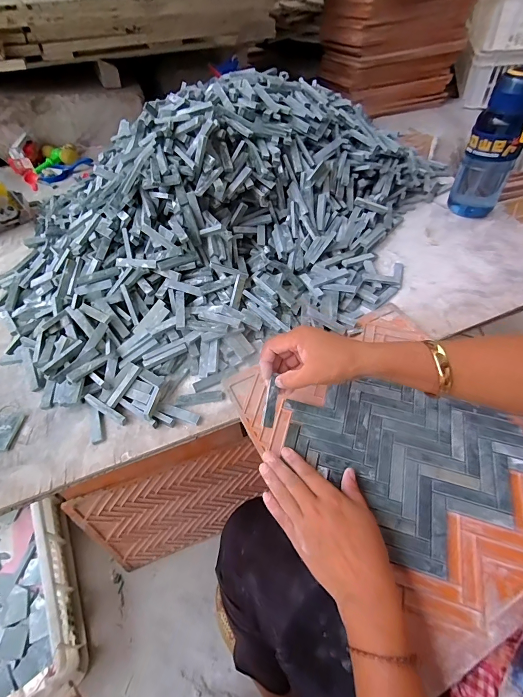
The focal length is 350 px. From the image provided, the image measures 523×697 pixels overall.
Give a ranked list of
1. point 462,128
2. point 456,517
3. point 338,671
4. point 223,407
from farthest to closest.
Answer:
point 462,128
point 223,407
point 456,517
point 338,671

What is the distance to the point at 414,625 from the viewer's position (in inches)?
12.75

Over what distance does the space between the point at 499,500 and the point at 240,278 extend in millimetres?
412

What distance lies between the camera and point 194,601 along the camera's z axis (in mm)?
693

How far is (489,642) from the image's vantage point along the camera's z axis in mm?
313

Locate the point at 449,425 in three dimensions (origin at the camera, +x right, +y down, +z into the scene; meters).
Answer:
(0.223, 0.091, 0.422)

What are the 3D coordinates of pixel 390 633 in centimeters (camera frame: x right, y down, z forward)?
(9.6, 21.4, 27.1)

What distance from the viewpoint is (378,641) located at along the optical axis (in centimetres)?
26.9

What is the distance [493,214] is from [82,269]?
2.411ft

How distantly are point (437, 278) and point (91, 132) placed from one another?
92.5 cm

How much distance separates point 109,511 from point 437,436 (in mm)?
526

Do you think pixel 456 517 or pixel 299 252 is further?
pixel 299 252

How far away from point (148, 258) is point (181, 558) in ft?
2.037

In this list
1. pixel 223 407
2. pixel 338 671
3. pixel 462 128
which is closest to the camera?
pixel 338 671

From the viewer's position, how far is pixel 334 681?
1.058 feet

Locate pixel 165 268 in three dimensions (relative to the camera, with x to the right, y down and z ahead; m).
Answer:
(-0.144, -0.121, 0.507)

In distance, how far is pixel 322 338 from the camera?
36.5 cm

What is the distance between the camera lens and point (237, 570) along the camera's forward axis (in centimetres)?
40.9

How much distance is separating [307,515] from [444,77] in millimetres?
1285

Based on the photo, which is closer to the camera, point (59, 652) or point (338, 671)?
point (338, 671)

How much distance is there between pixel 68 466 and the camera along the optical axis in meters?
0.406

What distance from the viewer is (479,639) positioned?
316mm

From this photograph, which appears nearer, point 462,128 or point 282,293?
point 282,293
